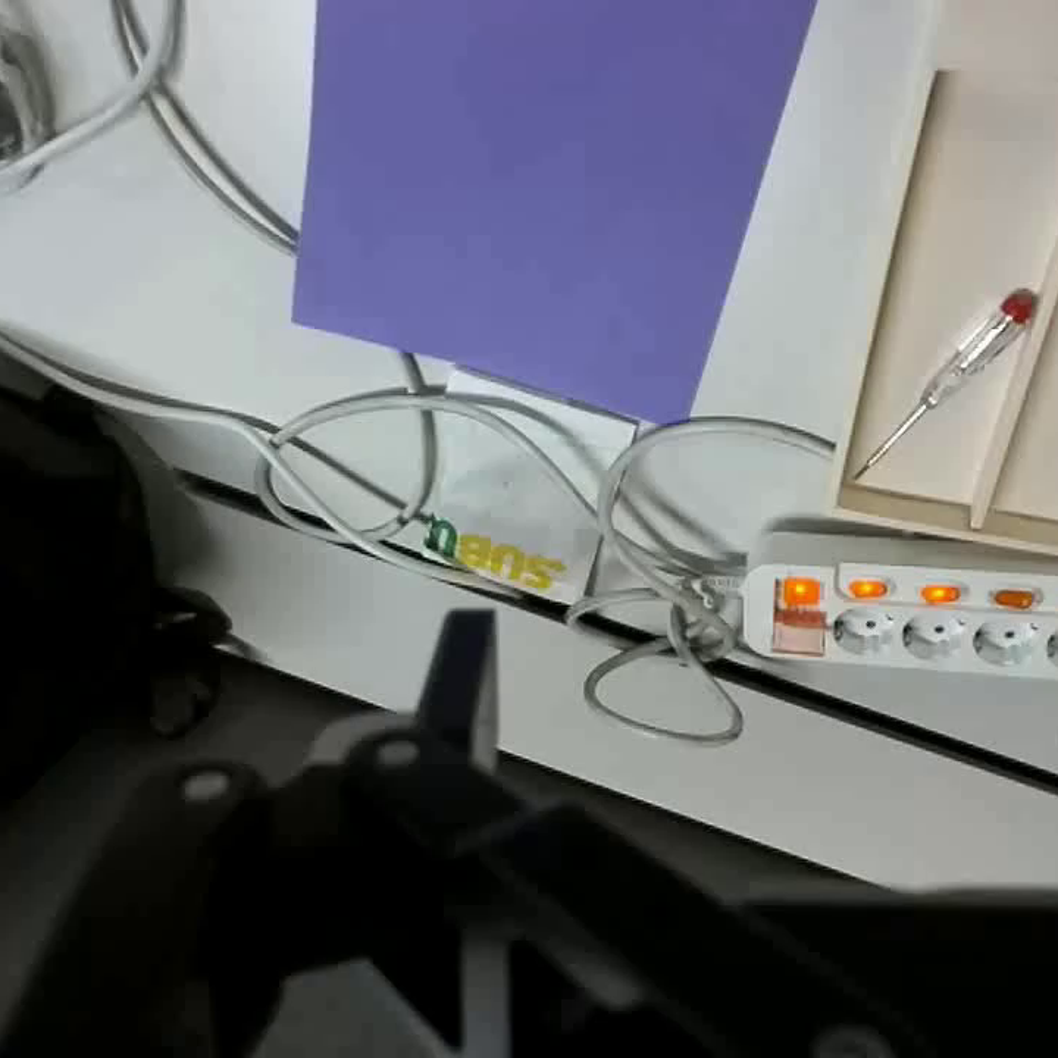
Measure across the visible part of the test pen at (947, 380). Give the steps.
Physical size ≈ 14.1 cm
Opposite edges: (853, 475), (1033, 295)
Apparent size = √((1033 - 853)² + (475 - 295)²) = 255 px
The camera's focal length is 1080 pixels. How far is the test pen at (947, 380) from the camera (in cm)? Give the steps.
Distance from the camera = focal length × physical size / apparent size = 1080 × 14.1 / 255 = 59.7 cm
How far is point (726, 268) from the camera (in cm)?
61.6
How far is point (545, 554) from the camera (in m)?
0.750
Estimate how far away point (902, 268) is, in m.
0.583
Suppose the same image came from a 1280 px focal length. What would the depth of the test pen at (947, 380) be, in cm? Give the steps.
Distance from the camera = focal length × physical size / apparent size = 1280 × 14.1 / 255 = 70.8 cm
